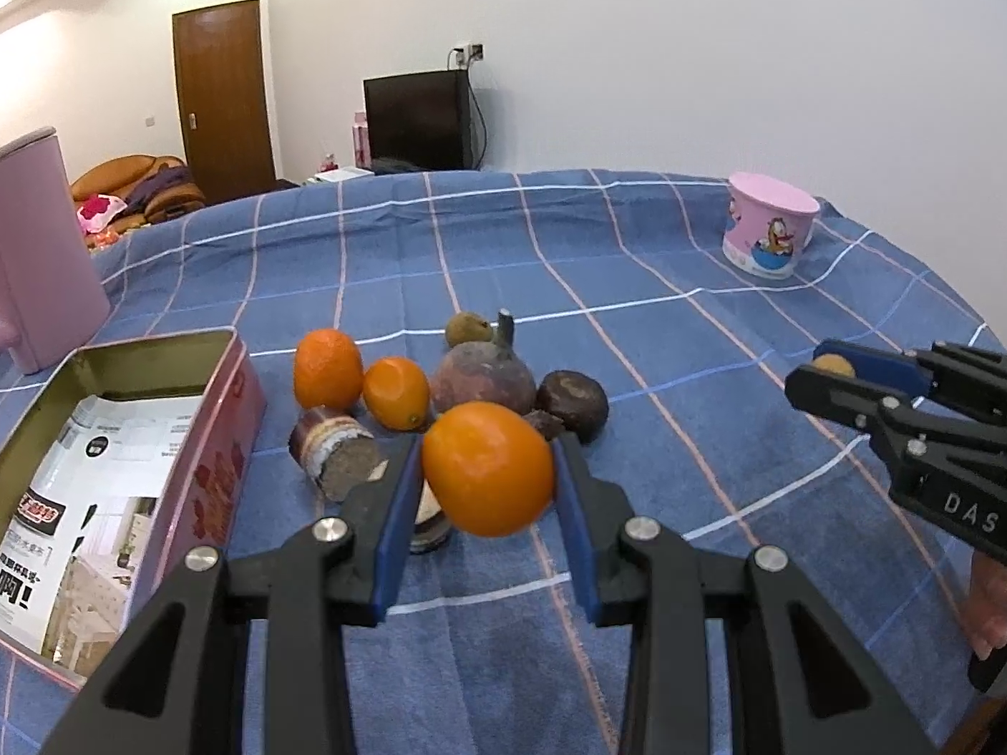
[request] Can you estimate how wide the orange near (489,468) actually is?
[reply] 0.032m
[request] Give the depth of the pink tin near (771,213) relative to the camera.
[reply] 0.333m
[request] How far does the orange near (489,468) lie from the point of view of this shot?
[reply] 0.105m
